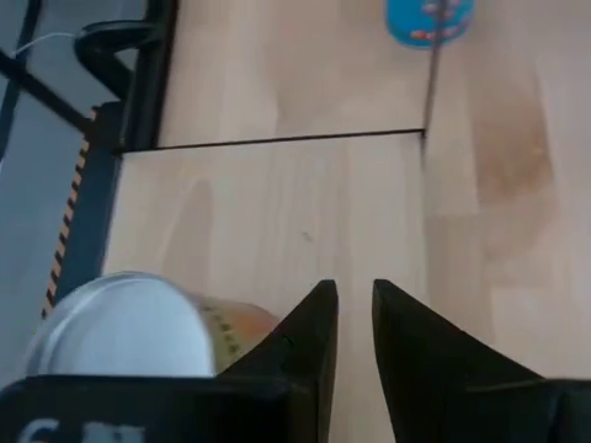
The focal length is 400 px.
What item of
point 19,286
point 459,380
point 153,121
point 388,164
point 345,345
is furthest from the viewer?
point 19,286

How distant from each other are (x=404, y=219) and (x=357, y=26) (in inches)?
7.39

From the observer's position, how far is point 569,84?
0.864 feet

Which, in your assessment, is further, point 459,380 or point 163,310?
point 163,310

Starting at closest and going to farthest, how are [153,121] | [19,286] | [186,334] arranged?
1. [186,334]
2. [153,121]
3. [19,286]

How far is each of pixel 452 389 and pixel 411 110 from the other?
0.26 m

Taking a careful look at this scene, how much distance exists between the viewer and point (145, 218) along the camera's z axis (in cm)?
25.5

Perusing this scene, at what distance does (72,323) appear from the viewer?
136mm

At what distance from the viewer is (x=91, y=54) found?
348 millimetres

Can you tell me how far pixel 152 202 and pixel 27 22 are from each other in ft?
6.80

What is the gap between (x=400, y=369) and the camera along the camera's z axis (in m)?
0.08

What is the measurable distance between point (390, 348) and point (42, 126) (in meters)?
1.82

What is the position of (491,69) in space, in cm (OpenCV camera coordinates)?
(14.2, -11.0, 28.1)

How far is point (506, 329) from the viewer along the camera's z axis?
0.23 metres

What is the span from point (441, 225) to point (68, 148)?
5.158ft

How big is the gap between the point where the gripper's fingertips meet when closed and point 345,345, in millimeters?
105

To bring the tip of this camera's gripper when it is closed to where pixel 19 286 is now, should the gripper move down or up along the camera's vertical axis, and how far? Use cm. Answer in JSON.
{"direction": "down", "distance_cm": 19.5}

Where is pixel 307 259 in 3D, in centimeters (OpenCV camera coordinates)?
(0.7, 2.1, 22.3)

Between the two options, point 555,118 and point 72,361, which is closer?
point 72,361

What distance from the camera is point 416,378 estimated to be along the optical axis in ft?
0.23

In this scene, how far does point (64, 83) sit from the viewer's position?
5.336 feet

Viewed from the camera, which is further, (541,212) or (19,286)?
(19,286)

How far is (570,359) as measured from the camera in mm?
215

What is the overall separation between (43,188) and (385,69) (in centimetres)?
151.6

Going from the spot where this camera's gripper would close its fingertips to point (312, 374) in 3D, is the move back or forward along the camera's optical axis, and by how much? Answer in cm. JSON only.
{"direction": "back", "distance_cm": 5.0}

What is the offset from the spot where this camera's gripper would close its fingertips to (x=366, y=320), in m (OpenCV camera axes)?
(0.021, 0.031, 0.097)

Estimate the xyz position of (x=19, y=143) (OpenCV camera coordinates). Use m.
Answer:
(-1.056, -0.299, 1.568)
